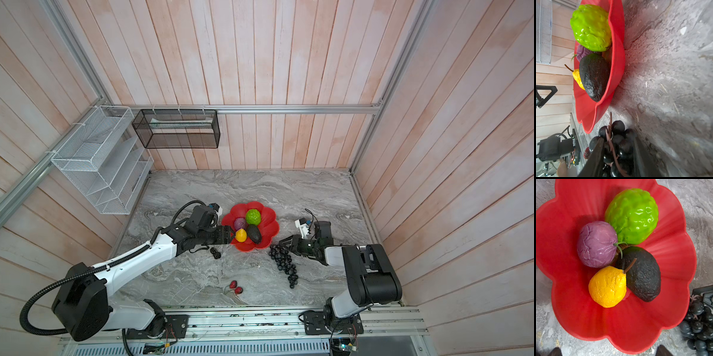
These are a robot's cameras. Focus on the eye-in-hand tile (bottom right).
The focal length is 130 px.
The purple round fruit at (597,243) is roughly 2.0 inches across.
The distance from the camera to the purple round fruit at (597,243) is 6.2 inches.
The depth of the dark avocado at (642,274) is 7.1 inches.
